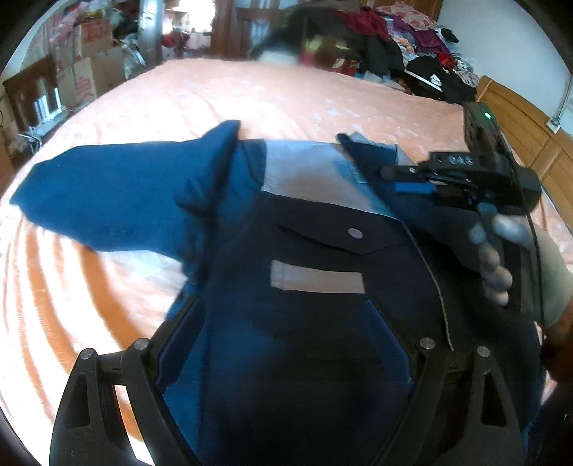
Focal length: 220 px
Input: Give the depth of the grey panel at pixel x=304, y=172 relative to the camera. Answer in centimeters. Digits only.
Output: 28.9
Input: What's the range from the camera to the metal snap at pixel x=355, y=233, in centimeters? Digits only.
Output: 22.6
Input: Pixel x=146, y=230 is how far from the camera, in centimeters? Digits only.
Output: 18.6
Input: The small jacket at pixel x=322, y=286 is how far from the camera, in centimeters? Digits only.
Output: 18.2
Input: From where this photo was taken, how far away is the wide bed at pixel x=322, y=96, in centimeters? Digits only.
Output: 65.2
Input: Range to pixel x=427, y=310, in centimeters? Digits only.
Output: 17.9
Input: How far is it from pixel x=276, y=151 over to the wide bed at pixel x=322, y=96, in centimeters? Digits only.
Output: 51.9
